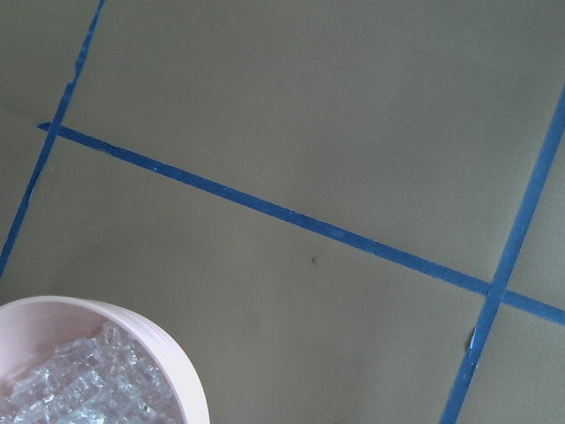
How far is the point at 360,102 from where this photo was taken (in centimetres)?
32.6

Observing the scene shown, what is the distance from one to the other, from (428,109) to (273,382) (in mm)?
245

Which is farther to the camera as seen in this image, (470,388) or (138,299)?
(138,299)

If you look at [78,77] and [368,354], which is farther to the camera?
[78,77]

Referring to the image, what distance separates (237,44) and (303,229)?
0.555 ft

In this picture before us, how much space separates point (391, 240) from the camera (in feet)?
1.02

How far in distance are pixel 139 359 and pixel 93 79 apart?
25.3cm

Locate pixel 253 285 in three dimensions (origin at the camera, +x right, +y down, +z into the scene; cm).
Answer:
(-2.4, 6.1, 33.0)

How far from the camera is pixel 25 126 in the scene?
1.272 feet

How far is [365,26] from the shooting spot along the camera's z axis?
1.087ft

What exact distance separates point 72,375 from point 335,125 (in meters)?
0.28

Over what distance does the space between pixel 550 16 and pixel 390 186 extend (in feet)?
0.57

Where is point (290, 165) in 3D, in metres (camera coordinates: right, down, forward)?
(0.006, -0.037, 0.333)

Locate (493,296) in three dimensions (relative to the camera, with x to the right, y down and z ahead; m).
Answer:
(0.152, 0.062, 0.295)

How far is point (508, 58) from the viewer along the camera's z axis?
0.31m

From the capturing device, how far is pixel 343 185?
0.32 meters

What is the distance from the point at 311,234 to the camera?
1.066 ft

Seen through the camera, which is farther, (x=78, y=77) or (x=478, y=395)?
(x=78, y=77)

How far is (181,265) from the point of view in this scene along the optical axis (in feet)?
1.13

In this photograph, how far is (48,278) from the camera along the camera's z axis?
0.37 metres

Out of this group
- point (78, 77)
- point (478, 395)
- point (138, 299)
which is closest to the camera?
point (478, 395)

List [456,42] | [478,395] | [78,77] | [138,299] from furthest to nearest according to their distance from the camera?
[78,77], [138,299], [456,42], [478,395]

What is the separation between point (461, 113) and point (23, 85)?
39.8 centimetres
